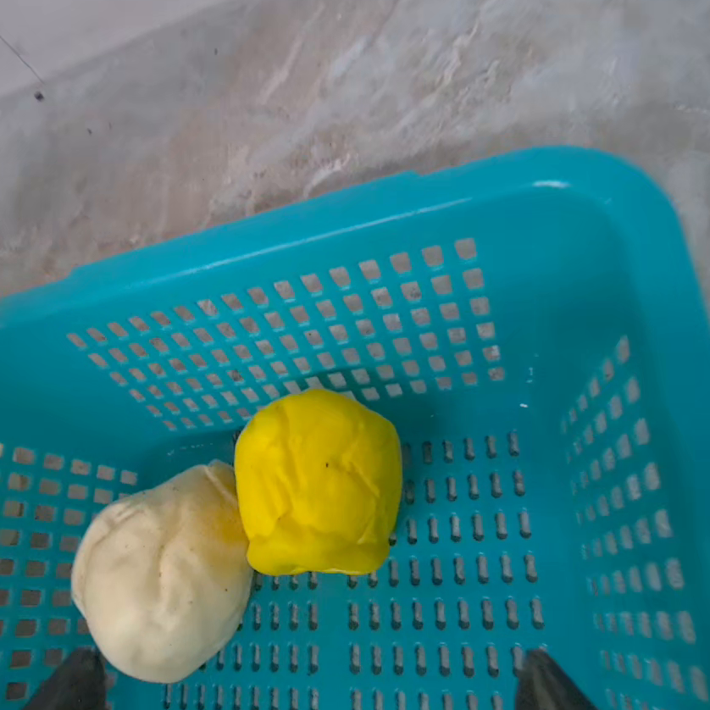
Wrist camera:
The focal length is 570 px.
If x-coordinates increased from the right edge toward the left edge, would the pale lumpy fruit seen at (x=158, y=571) have a higher x-coordinate than the yellow lemon?
A) yes
B) no
-> A) yes
If this photo were printed on thin paper and viewed through the back against a light, would the yellow lemon appear to the right or left of the pale lumpy fruit seen at (x=158, y=571)?
A) left
B) right
-> A) left
